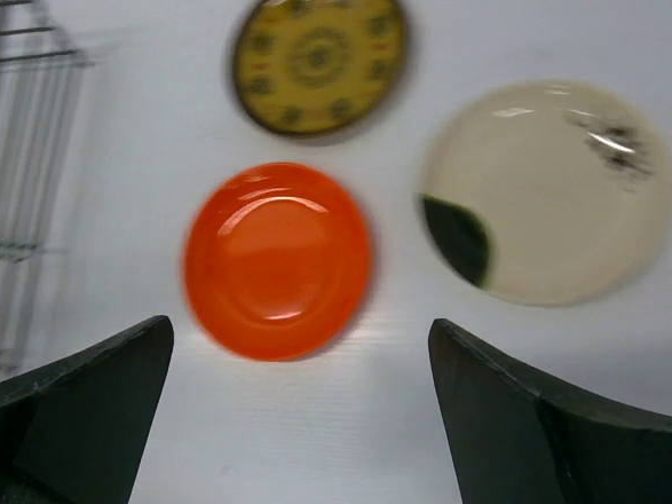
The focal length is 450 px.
How far ahead of your fingertips is the gold-patterned plate at (x=319, y=50), counting only the way the gripper faces (centimeters)? Number only.
Answer:
30
In this wrist-cam shot, is the dark blotch on the left or the right side of the fingers?
Answer:
right
How far apart are the fingertips and the orange-red plate at (x=276, y=259) (centimeters)? Number only.
Answer:
20
Report the distance the dark blotch lies ahead of the fingertips along the gripper's heading. Report lengths in centimeters. Number only.
Answer:
13
